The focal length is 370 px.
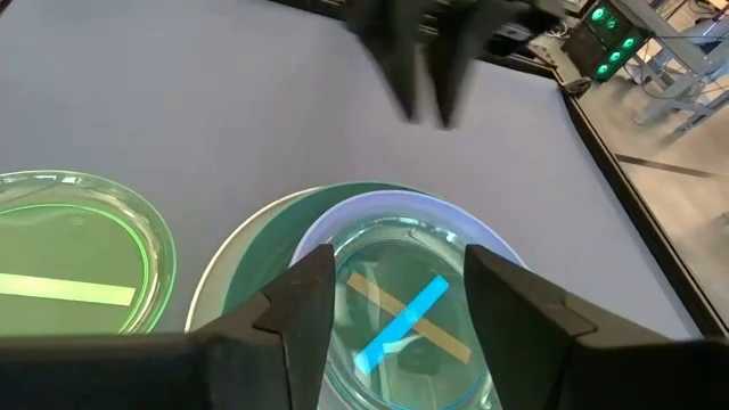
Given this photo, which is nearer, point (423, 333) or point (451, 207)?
point (423, 333)

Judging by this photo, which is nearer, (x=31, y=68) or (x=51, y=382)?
(x=51, y=382)

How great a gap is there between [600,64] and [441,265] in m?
3.934

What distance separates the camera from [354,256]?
25.8 centimetres

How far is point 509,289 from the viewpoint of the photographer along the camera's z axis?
7.9 centimetres

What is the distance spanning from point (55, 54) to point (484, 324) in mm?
426

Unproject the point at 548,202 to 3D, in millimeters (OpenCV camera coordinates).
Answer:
(227, -3, 455)

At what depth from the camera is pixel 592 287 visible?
1.284 ft

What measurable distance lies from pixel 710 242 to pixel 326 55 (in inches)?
124.75

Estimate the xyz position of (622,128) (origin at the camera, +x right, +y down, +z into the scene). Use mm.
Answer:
(2163, -640, 3076)

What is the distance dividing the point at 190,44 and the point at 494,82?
1.456ft

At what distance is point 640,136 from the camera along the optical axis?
3106 mm

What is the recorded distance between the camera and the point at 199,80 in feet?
1.229

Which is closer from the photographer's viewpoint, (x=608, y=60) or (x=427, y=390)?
(x=427, y=390)

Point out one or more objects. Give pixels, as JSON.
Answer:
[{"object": "clear cyan plate", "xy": [398, 313]}]

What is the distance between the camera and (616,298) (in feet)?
1.294

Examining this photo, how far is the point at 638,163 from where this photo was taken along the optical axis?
2811 millimetres

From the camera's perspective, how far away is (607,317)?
64mm
